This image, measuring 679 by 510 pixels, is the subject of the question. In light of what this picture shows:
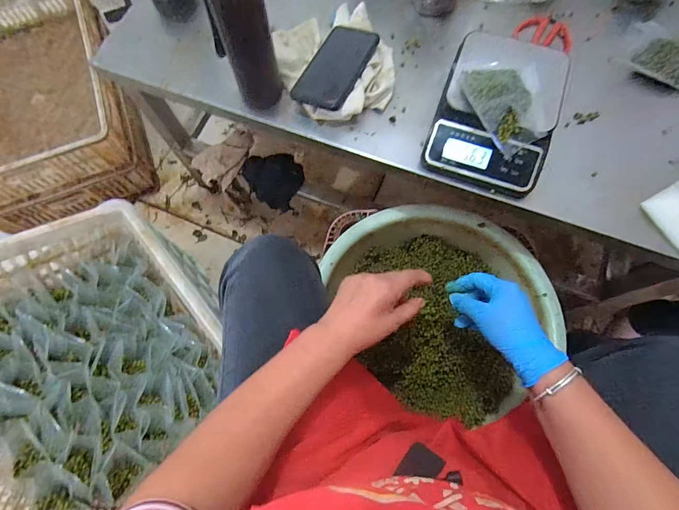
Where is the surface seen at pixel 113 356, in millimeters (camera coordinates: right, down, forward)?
(-335, 151, 539)

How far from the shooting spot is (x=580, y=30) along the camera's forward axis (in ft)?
1.905

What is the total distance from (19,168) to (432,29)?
879 millimetres

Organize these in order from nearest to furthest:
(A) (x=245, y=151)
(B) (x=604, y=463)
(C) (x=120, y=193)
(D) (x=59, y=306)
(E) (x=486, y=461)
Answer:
(B) (x=604, y=463)
(E) (x=486, y=461)
(D) (x=59, y=306)
(A) (x=245, y=151)
(C) (x=120, y=193)

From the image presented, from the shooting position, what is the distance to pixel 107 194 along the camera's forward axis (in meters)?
0.941

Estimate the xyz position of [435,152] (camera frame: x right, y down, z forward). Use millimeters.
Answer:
(130, -139, 492)

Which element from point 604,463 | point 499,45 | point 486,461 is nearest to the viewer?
point 604,463

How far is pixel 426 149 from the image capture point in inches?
19.53

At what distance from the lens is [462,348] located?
580mm

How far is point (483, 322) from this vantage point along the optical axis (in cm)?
41.1

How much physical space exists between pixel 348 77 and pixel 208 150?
1.242ft

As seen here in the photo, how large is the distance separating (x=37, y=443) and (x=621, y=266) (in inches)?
38.61

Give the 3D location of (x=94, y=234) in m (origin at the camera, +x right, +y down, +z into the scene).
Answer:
(-0.435, -0.036, 0.644)

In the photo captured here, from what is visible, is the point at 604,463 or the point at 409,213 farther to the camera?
the point at 409,213

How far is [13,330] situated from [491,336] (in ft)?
2.145

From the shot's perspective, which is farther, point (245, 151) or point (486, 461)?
point (245, 151)

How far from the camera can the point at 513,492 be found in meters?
0.395

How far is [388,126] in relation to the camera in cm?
53.1

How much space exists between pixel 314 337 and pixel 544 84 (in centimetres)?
43.3

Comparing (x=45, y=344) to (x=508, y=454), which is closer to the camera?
(x=508, y=454)

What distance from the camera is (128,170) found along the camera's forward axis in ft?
2.957

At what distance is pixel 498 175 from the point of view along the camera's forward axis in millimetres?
485

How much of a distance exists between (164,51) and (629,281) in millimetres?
907
